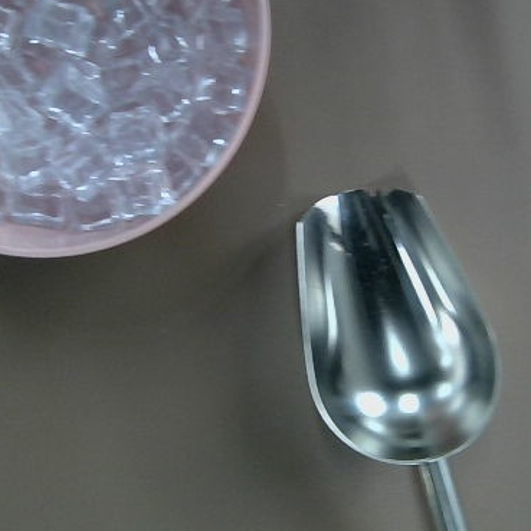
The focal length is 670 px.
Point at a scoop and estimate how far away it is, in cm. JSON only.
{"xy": [399, 343], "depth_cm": 35.7}
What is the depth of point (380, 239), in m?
0.367
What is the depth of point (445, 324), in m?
0.358
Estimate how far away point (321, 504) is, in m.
0.385
